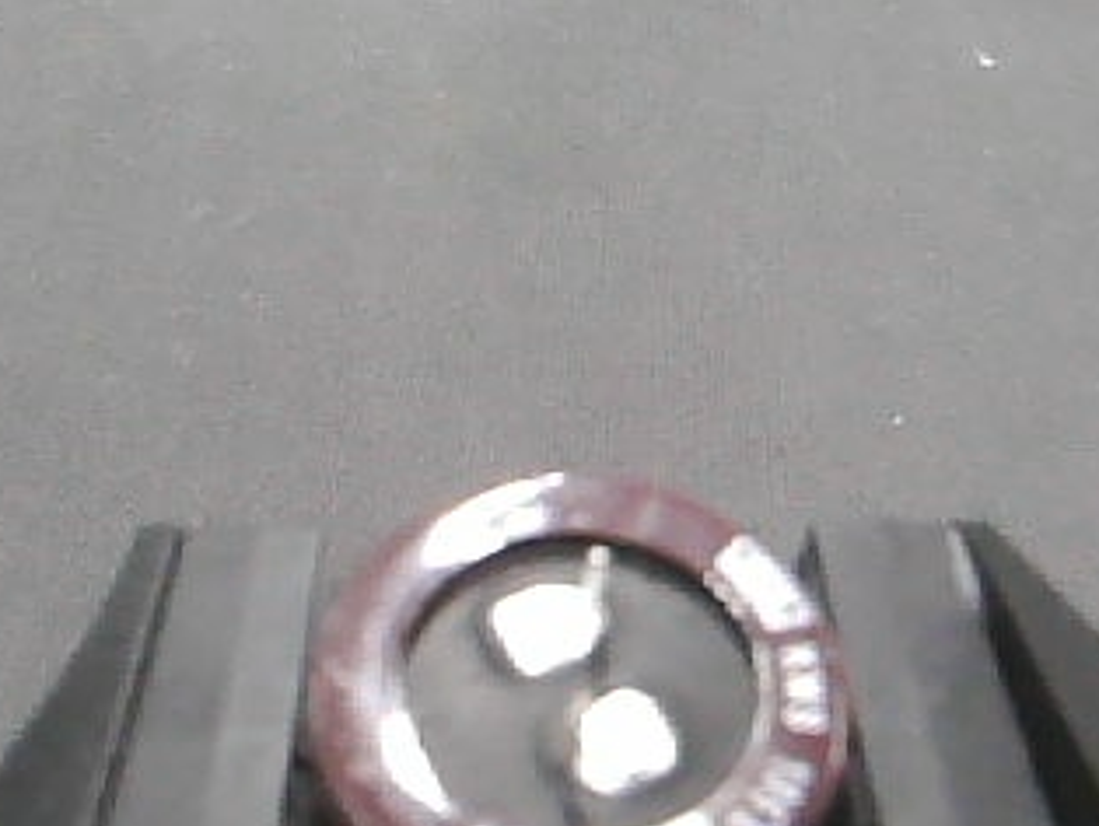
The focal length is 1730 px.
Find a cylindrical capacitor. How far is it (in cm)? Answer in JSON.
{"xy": [575, 694], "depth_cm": 9.0}
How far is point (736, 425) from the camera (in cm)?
58.6
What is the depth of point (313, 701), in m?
0.089
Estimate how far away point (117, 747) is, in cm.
8.9
